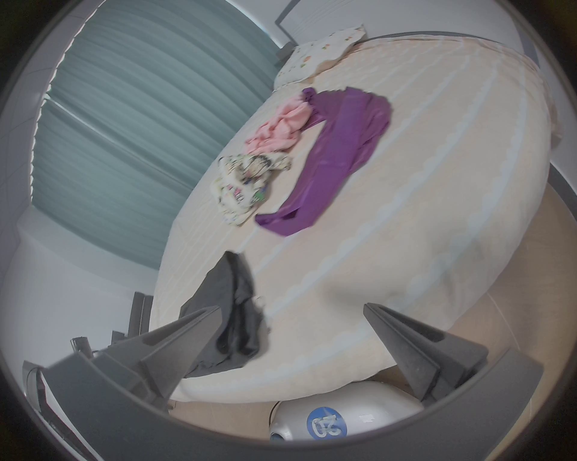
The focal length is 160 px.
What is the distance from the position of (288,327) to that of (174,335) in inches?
5.79

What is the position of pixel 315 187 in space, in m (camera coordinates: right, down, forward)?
(0.034, -0.054, 0.187)

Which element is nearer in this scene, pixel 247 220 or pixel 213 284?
pixel 213 284

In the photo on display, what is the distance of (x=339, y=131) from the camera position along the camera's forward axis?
20.5 cm

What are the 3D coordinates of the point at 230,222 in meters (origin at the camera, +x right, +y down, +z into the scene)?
(-0.132, -0.019, 0.345)

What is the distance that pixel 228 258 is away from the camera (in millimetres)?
269

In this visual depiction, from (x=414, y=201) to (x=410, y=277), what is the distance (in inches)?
3.09

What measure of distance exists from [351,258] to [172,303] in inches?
25.96

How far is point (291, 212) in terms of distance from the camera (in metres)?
0.200

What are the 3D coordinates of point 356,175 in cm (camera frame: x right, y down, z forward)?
(9.3, -7.6, 19.7)

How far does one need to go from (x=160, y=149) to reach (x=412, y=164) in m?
1.882

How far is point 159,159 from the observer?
47.79 inches

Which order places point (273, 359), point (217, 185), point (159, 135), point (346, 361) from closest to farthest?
point (346, 361), point (273, 359), point (217, 185), point (159, 135)

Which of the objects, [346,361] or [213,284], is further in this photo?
[213,284]

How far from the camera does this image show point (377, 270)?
13.5 centimetres

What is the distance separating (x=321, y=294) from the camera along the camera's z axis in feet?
0.533

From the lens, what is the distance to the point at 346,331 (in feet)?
0.420

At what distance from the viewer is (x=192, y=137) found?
1.234m

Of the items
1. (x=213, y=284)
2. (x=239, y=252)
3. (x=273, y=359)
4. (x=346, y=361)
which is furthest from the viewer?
(x=239, y=252)

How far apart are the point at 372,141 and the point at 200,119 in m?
1.632

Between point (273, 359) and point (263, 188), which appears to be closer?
point (273, 359)

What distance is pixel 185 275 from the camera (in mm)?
477

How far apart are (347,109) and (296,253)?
0.810ft
